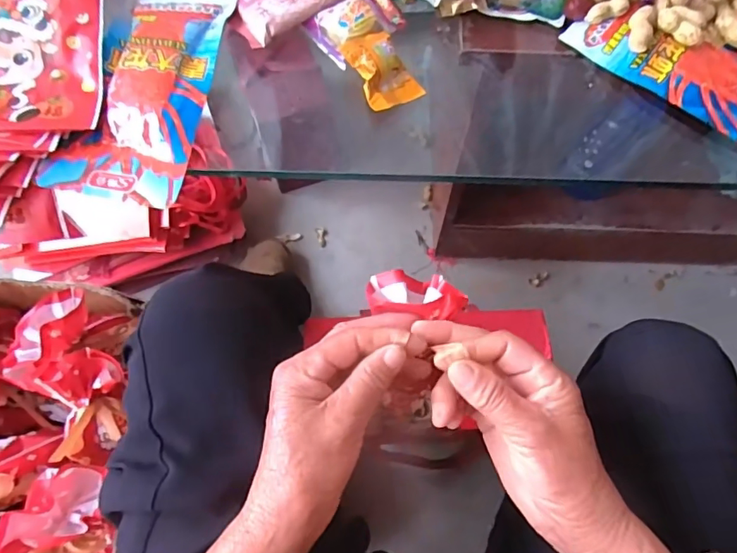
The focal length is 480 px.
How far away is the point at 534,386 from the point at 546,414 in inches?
0.75

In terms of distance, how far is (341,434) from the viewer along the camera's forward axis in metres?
0.259

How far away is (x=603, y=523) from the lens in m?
0.252

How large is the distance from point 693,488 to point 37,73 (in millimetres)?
564

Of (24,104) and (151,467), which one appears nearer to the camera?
(151,467)

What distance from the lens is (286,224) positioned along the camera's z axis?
2.885 ft

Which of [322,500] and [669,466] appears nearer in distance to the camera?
[322,500]

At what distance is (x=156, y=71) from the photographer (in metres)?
0.368

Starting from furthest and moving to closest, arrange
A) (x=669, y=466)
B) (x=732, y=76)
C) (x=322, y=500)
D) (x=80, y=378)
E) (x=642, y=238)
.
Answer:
1. (x=642, y=238)
2. (x=80, y=378)
3. (x=732, y=76)
4. (x=669, y=466)
5. (x=322, y=500)

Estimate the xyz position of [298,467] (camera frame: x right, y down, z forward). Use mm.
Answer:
(-36, 98, 249)

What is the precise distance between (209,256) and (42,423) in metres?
0.334

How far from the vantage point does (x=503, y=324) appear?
0.523 metres

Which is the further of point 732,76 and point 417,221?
point 417,221

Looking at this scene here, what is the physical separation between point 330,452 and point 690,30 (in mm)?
405

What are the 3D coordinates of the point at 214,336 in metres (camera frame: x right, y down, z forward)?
(-0.096, 0.038, 0.307)

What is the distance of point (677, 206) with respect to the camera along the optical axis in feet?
2.453

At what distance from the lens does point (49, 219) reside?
0.364 m

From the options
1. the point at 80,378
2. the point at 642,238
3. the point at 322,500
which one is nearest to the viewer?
the point at 322,500

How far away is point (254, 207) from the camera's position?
874mm

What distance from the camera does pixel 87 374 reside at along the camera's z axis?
0.453 meters

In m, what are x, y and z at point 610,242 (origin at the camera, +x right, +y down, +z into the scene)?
(0.405, -0.058, 0.787)

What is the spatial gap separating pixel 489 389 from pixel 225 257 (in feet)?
2.103

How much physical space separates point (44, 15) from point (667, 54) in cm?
48.6
